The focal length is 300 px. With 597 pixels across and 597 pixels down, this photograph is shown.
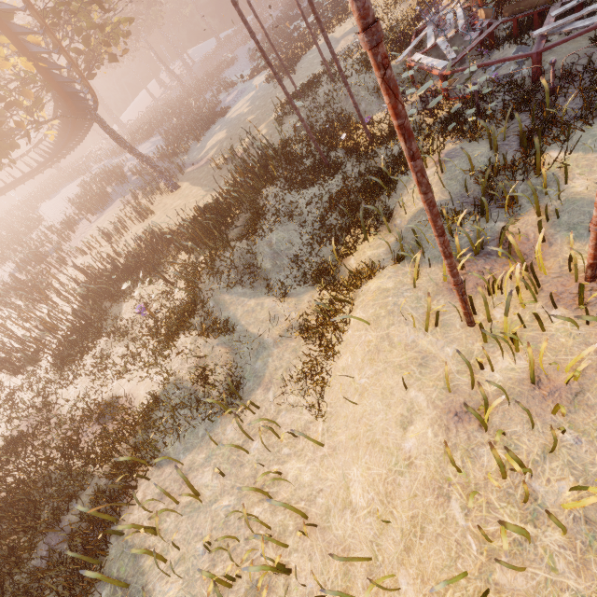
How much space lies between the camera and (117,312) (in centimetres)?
1431

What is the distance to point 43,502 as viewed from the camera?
837 cm

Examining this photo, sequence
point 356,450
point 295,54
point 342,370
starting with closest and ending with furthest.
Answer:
point 356,450 < point 342,370 < point 295,54

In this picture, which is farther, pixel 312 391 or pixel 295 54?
pixel 295 54

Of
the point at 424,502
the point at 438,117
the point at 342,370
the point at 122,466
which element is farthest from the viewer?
the point at 438,117

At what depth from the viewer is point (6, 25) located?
1174 centimetres

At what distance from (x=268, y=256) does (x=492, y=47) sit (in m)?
11.6

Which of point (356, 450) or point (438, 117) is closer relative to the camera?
point (356, 450)

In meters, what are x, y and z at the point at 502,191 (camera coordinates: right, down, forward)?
(5.47, -2.87, 8.01)

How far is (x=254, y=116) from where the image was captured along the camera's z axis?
2336 centimetres

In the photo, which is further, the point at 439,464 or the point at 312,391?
the point at 312,391

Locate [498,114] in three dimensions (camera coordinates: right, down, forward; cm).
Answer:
(672, -619, 1002)

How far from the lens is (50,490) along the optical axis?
8.57m

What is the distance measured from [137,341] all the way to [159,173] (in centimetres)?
1446

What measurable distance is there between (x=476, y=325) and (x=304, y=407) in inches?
176

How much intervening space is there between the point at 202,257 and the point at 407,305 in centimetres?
900

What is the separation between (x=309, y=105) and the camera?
17359 millimetres

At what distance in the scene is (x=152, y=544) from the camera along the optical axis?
6508 millimetres

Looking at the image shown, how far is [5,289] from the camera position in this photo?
21.1m

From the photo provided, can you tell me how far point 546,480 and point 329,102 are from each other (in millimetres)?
18509

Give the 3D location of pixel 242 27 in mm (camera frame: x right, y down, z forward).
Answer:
(-13353, -64114, 70625)

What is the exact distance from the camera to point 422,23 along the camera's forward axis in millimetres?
14758

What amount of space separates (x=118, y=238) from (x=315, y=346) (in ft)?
60.0
